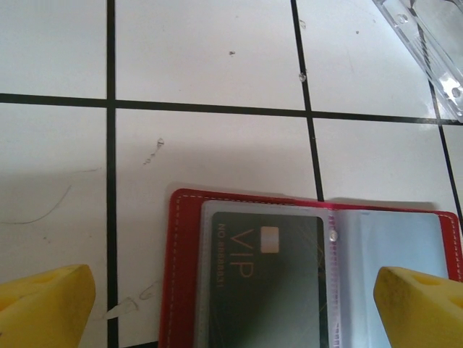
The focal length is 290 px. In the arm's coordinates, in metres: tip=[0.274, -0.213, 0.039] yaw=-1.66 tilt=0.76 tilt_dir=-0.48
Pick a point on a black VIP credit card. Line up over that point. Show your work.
Black VIP credit card: at (268, 283)
Going straight down, the gripper lands at: (216, 273)
Gap right in the image ≈ 0.023 m
Gap up in the image ≈ -0.005 m
Image right, in the arm's axes = (cos(yaw), sin(yaw)) = (cos(-1.66), sin(-1.66)) = (-0.089, -0.996)
Image up, in the arm's axes = (-sin(yaw), cos(yaw)) = (0.996, -0.089)
Move = gap right × image right + gap up × image up = 0.023 × (-0.089, -0.996) + (-0.005) × (0.996, -0.089) = (-0.007, -0.022) m
Goal = tip + move = (0.274, -0.213) + (-0.007, -0.022) = (0.267, -0.235) m
Distance to move = √((-0.007)² + (-0.022)²) = 0.023 m
Lined up already (within 0.02 m)? 0.023 ≥ 0.02, so no
